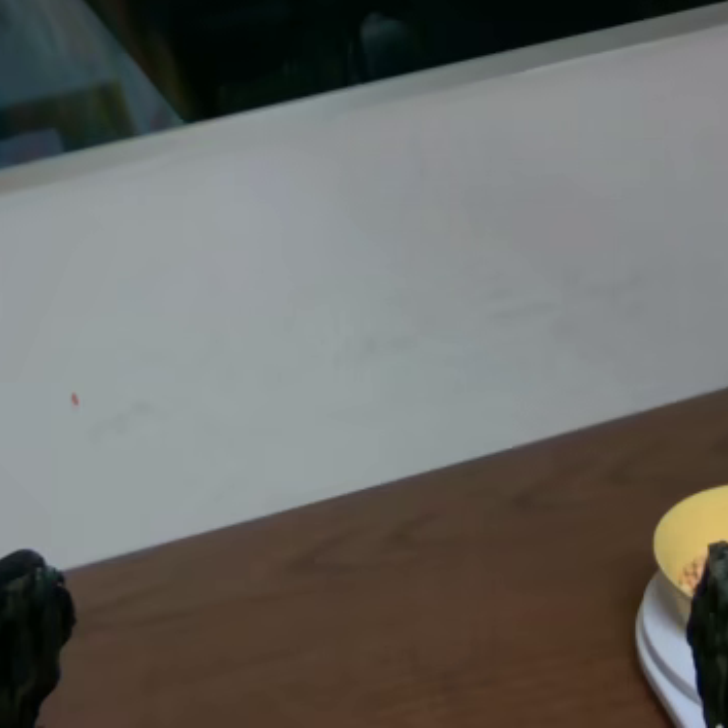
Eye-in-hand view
Up or down in the image to point at the white kitchen scale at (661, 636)?
a. up
b. down

b

How far forward must the end effector still travel before its fingertips draw level with the white kitchen scale?
a. 31 cm
b. 19 cm

b

Relative to the gripper, how far over to the left or right is the white kitchen scale?
a. right: 15 cm
b. left: 15 cm

a

